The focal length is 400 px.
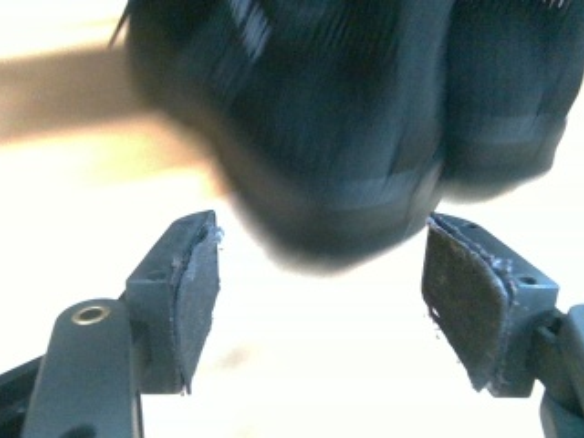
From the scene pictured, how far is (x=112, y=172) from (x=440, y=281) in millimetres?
169

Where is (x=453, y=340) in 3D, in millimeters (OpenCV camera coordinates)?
(36, 27, 89)

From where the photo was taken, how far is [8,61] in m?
0.24

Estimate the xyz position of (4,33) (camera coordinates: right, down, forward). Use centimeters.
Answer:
(-19.6, -12.6, 26.1)

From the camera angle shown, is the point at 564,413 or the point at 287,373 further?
the point at 287,373

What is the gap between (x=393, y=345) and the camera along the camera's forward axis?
0.17 m

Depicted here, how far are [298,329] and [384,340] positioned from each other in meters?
0.04

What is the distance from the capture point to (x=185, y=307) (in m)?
0.08

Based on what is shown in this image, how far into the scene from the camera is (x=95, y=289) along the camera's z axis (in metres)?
0.17

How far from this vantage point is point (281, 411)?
15.0 cm

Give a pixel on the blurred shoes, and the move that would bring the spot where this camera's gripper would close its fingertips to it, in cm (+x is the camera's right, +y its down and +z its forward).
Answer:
[353, 117], offset (1.5, -4.4, 3.6)

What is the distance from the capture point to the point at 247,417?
14.7cm

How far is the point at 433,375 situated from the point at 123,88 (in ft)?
0.76

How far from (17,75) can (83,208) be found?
12.4 centimetres

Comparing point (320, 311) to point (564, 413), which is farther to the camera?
point (320, 311)

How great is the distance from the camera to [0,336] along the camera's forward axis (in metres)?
0.15

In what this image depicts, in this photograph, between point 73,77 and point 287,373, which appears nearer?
point 287,373

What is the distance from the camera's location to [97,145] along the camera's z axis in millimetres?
209
